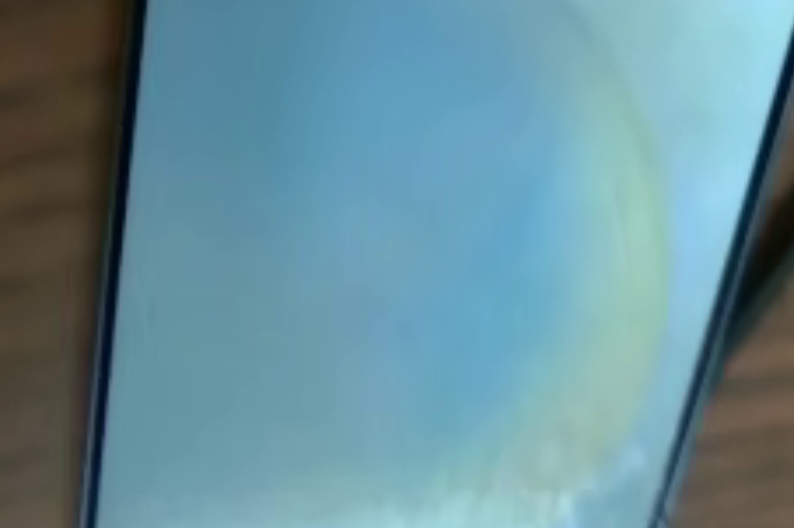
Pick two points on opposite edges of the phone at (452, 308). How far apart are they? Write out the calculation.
Real size ≈ 7.5 cm
Endpoints: (107, 274), (720, 335)
Size in pixels = sqrt((720 - 107)^2 + (335 - 274)^2) = 616 px
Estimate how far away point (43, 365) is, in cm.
14.4
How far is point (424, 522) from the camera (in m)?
0.149
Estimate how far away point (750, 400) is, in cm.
16.0
